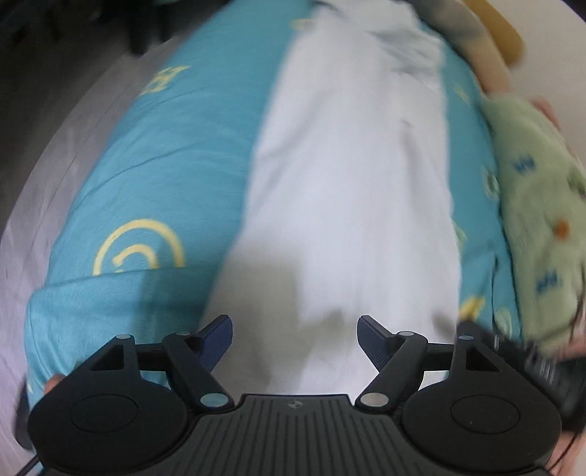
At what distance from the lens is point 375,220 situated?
0.24 meters

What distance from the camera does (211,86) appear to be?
0.21 meters

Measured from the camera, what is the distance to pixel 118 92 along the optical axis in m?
0.55

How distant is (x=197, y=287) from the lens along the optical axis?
177 mm

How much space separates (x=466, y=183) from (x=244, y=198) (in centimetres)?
30.7

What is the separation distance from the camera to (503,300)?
32.8 centimetres

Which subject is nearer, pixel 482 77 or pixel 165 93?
pixel 165 93

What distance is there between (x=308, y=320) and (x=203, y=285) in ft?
0.27

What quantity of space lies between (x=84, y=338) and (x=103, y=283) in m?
0.04

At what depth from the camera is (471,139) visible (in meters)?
0.36

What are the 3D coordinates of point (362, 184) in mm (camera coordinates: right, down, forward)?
(60, -65, 238)

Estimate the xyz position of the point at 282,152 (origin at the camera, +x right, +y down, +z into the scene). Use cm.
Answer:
(-1.2, -8.6, 21.6)

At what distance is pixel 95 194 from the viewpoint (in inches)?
6.47

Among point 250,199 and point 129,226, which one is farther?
point 250,199

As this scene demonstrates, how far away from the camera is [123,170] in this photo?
0.568 feet

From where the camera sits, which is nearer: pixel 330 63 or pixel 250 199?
pixel 250 199

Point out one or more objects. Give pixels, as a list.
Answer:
- pale green plush blanket [542, 175]

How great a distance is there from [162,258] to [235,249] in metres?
0.05
